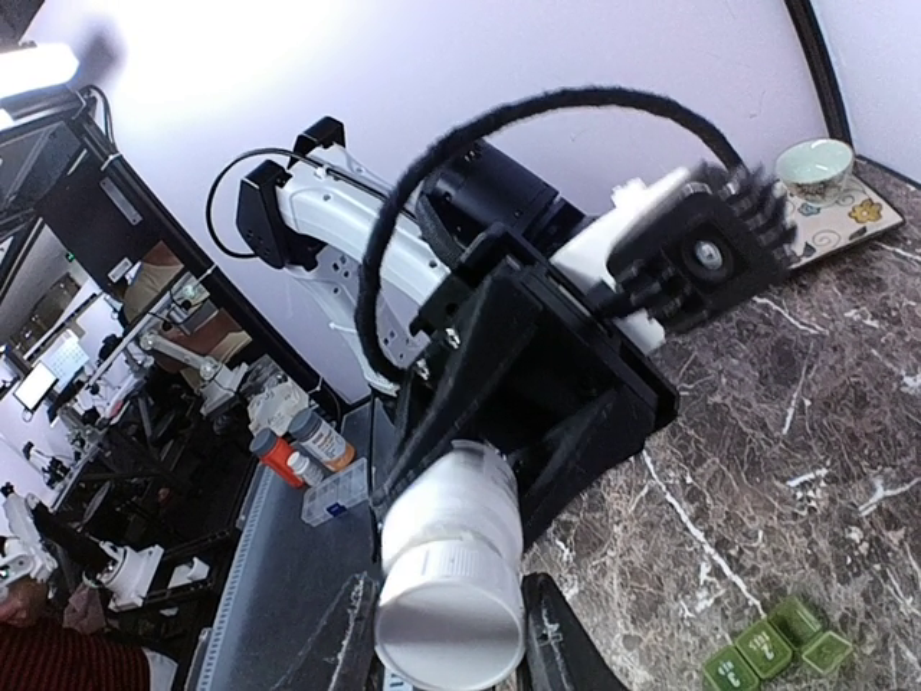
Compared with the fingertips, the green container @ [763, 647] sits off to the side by 22 centimeters to the right.
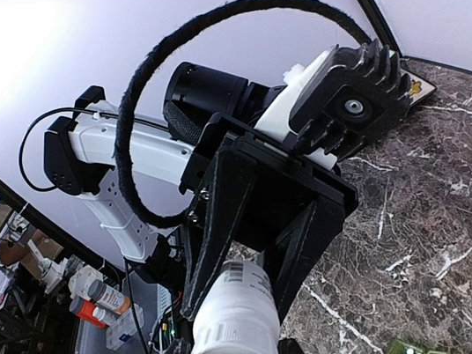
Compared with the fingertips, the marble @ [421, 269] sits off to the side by 24 centimeters to the right.
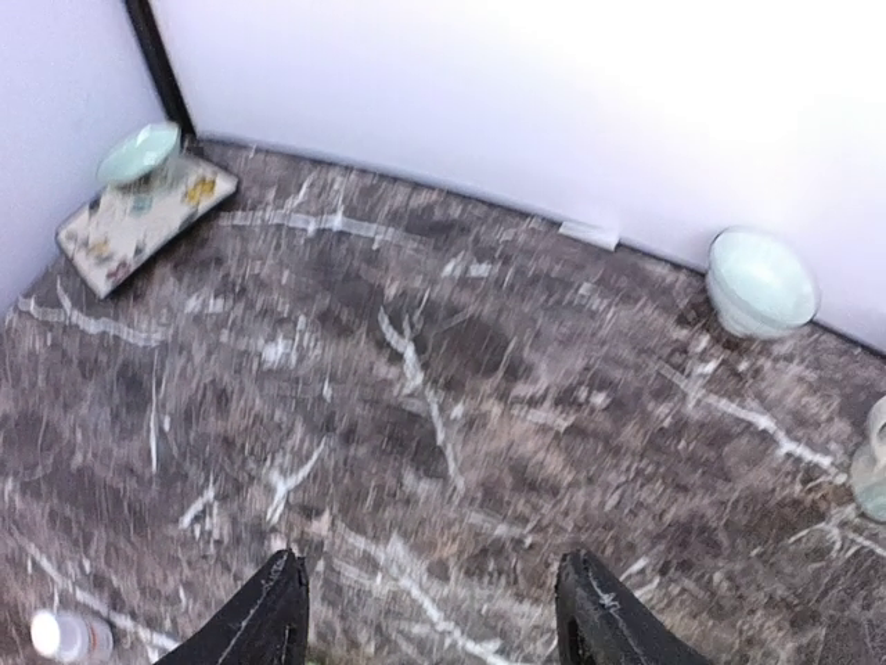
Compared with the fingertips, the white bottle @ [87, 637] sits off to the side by 23 centimeters to the left.
